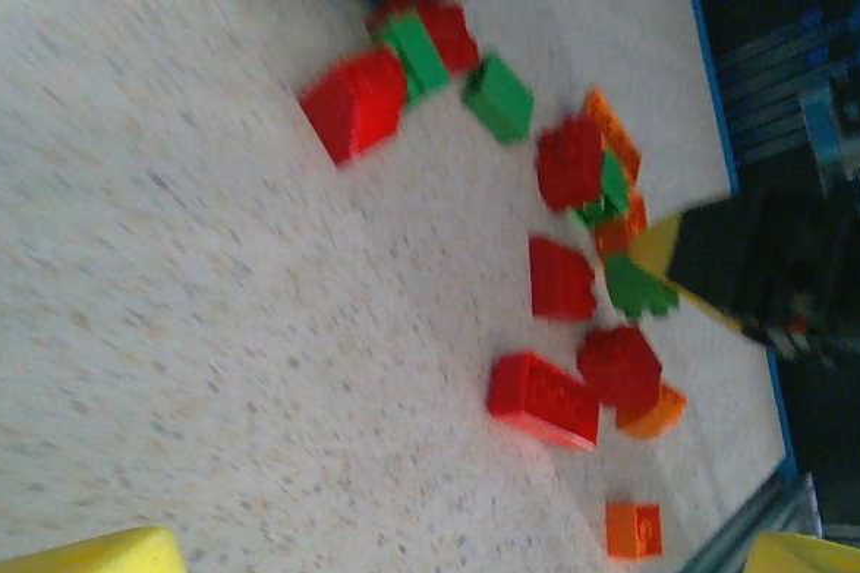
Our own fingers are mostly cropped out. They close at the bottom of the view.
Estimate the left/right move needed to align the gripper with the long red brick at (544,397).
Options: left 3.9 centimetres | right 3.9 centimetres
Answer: right 3.9 centimetres
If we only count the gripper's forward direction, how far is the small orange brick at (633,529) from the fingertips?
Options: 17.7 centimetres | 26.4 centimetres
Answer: 17.7 centimetres
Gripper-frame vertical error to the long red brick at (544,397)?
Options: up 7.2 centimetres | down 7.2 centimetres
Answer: down 7.2 centimetres
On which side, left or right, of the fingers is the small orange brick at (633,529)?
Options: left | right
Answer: right
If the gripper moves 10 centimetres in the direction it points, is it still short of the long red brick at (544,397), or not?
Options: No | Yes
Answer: Yes
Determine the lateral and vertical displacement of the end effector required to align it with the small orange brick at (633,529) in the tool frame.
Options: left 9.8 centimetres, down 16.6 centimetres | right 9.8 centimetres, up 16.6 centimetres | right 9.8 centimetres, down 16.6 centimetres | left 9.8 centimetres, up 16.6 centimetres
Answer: right 9.8 centimetres, down 16.6 centimetres
